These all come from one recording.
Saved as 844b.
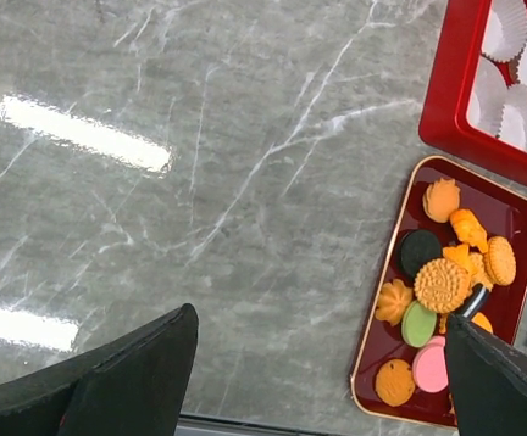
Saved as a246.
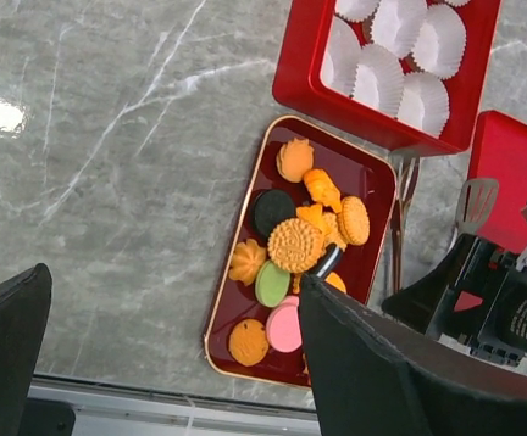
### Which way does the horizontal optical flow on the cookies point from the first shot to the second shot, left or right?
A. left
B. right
A.

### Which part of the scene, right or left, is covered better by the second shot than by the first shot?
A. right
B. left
A.

